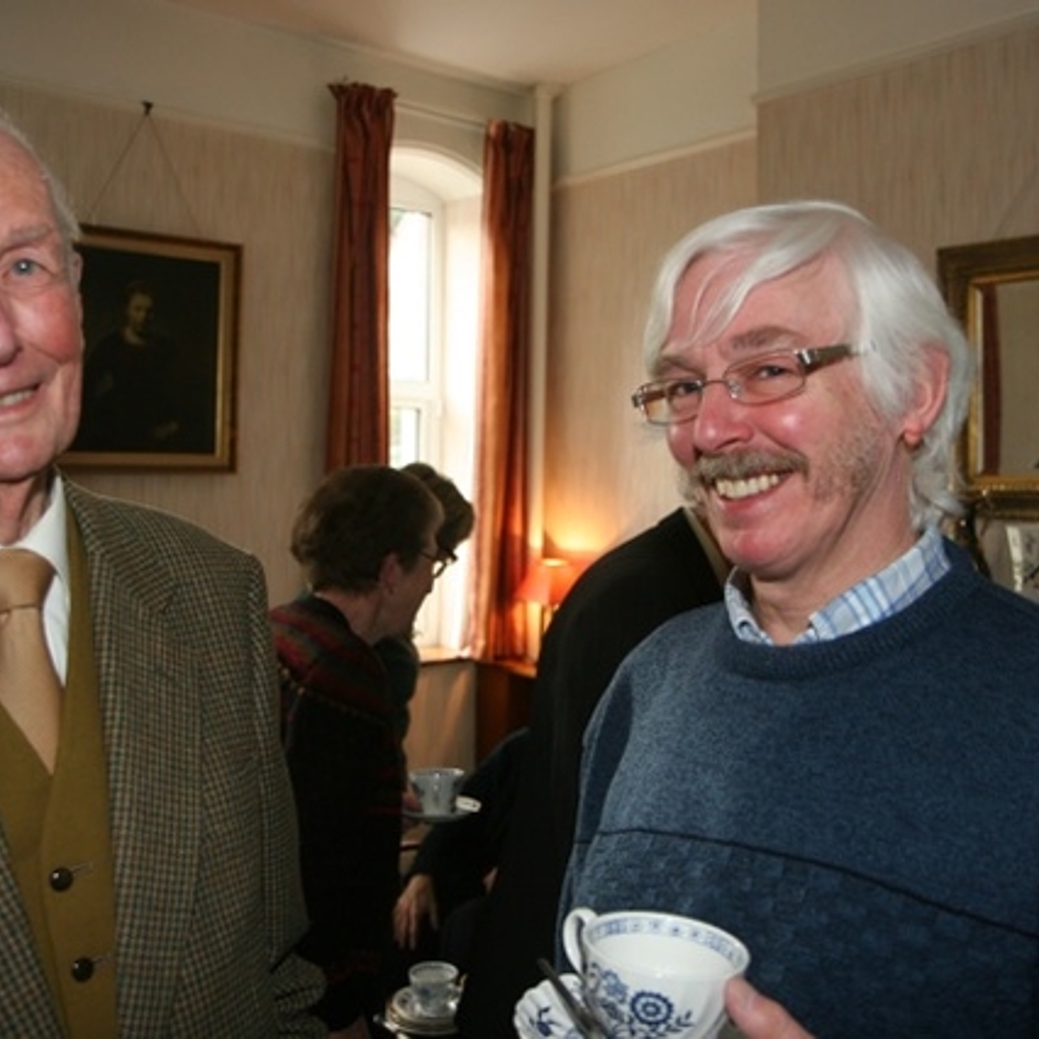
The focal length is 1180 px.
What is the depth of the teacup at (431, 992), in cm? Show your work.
Opposite edges: (434, 960), (434, 1017)
Actual span ~ 11.9 cm
Span in pixels = 1017 - 960 = 57 px
Depth = focal length * actual span / span in pixels = 1180 * 11.9 / 57 = 246.4 cm
